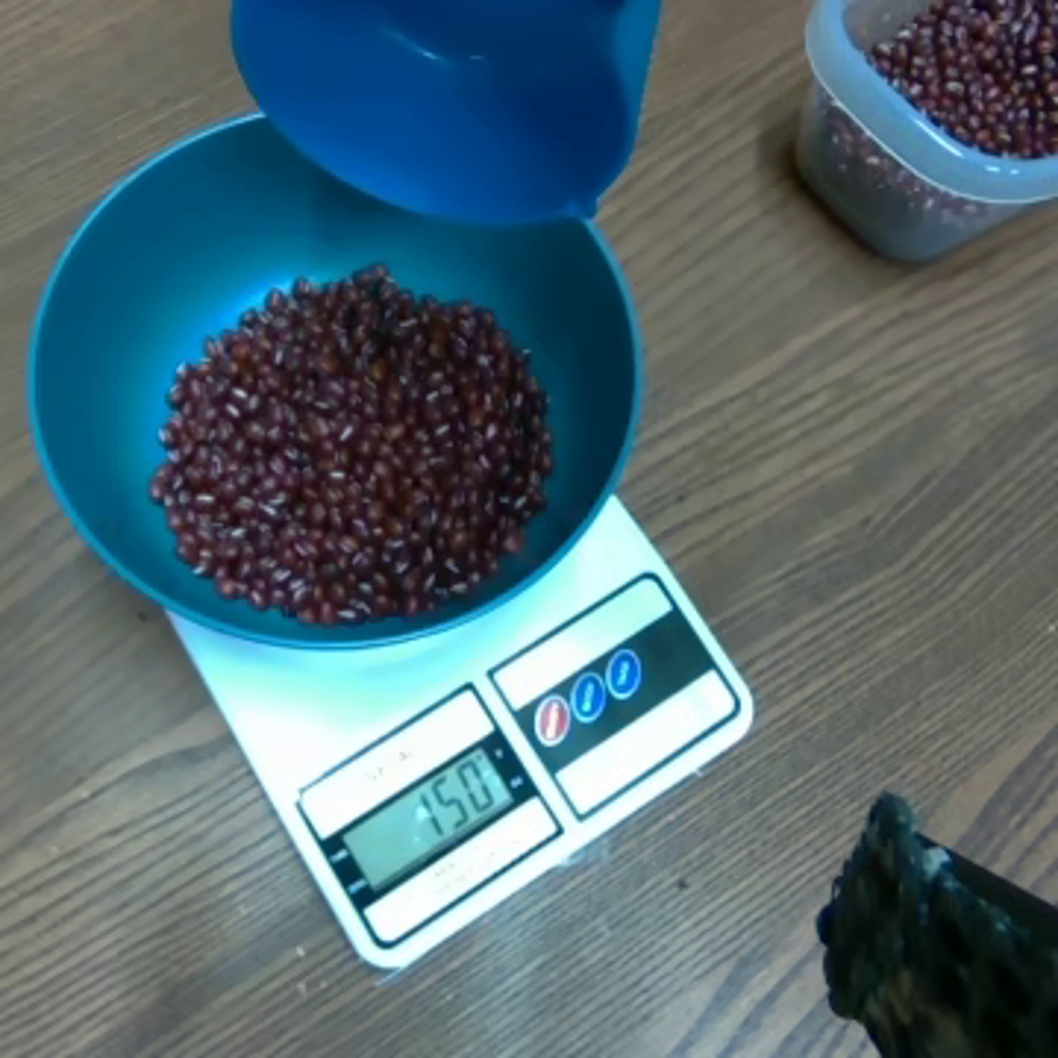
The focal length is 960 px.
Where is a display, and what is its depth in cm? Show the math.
Pixel: (436, 812)
Opposite edges: (359, 862), (497, 773)
Size in pixels = √((497 − 359)² + (862 − 773)²) = 164 px
Physical size ≈ 5.2 cm
Depth = focal length × physical size / size in pixels = 960 × 5.2 / 164 = 30.4 cm
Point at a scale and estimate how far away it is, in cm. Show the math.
Pixel: (454, 750)
Opposite edges: (272, 802), (667, 570)
Size in pixels = √((667 − 272)² + (802 − 570)²) = 458 px
Physical size ≈ 15.3 cm
Depth = focal length × physical size / size in pixels = 960 × 15.3 / 458 = 32.1 cm
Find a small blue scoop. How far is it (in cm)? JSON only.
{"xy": [454, 101], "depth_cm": 23.9}
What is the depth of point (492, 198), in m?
0.23
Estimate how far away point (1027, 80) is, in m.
0.38
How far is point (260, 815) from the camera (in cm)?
32.0
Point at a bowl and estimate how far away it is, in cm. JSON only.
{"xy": [227, 221], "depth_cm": 31.2}
